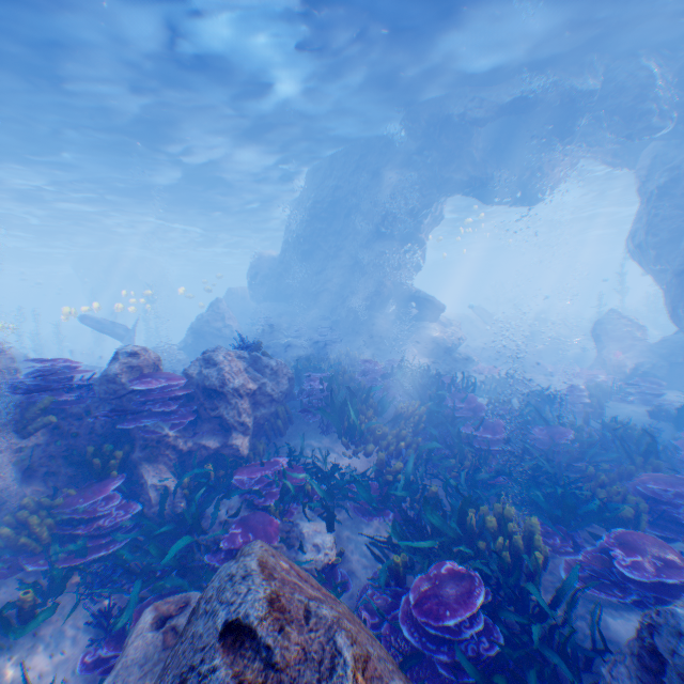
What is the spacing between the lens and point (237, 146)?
17703 millimetres

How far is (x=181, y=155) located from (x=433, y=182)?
1342cm

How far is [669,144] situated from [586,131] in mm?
3378

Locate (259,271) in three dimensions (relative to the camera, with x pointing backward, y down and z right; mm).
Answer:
(-23828, -4877, -5771)

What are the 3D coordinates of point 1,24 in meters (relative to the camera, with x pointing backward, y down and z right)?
(-9.86, -9.17, -9.81)

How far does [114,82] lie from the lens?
41.0 feet

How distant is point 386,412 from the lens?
9406 mm

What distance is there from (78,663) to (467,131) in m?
19.0

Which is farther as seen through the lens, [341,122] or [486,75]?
[341,122]

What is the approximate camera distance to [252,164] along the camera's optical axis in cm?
1980

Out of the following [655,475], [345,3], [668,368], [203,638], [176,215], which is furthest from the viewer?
[176,215]

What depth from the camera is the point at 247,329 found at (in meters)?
22.2

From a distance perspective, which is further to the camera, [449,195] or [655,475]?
[449,195]

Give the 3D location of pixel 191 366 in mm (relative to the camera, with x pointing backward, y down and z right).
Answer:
(-7211, 507, -3166)

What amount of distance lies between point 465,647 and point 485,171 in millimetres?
17879

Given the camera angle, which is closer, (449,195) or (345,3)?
(345,3)

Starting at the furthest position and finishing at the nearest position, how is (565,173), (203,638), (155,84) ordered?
(565,173) → (155,84) → (203,638)

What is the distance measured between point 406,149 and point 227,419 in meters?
15.9

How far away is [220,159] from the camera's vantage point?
19.1 m

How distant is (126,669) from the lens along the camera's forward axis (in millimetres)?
3197

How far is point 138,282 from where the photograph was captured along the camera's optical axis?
151 feet

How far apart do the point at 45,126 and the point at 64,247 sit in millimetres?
30776

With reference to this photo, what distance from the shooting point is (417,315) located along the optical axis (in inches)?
760
